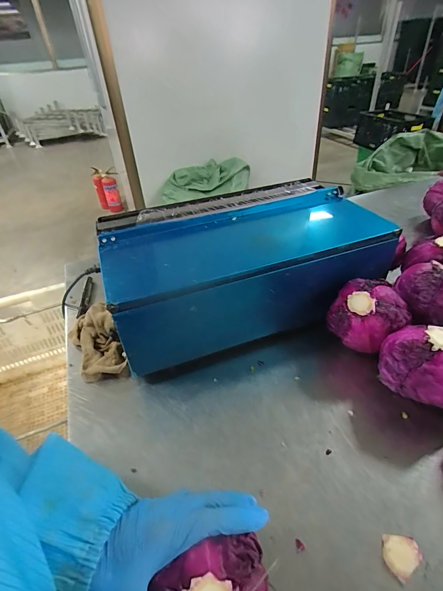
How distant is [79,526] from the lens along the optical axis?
0.248 metres

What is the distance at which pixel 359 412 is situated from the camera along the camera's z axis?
0.479m

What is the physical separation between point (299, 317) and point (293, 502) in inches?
11.76

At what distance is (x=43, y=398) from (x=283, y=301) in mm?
928

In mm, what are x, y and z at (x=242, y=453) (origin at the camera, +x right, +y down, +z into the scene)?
(28, 215, 437)

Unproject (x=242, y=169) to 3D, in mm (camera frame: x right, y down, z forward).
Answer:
(149, -909, 2307)

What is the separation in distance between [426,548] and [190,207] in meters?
0.625

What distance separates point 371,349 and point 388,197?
2.873 ft

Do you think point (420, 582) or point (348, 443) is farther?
point (348, 443)

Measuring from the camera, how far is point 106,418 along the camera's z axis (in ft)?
1.603

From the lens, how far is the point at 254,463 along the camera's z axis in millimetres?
425

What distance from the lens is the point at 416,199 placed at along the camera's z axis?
113.5 centimetres

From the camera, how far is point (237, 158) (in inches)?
90.35

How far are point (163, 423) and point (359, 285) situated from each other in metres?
0.378

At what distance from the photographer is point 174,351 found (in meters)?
0.514

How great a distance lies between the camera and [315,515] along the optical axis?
0.374 meters

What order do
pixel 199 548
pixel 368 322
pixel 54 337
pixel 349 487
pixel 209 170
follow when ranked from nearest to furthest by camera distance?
pixel 199 548 < pixel 349 487 < pixel 368 322 < pixel 54 337 < pixel 209 170

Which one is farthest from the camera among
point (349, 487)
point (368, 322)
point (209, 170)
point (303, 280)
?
point (209, 170)

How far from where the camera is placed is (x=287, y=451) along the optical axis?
17.14 inches

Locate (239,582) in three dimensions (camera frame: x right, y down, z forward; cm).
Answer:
(1.4, 22.5, 25.1)

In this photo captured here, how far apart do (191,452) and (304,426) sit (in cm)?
16.4

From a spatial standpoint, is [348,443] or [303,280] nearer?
[348,443]

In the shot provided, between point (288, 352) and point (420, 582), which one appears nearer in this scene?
point (420, 582)
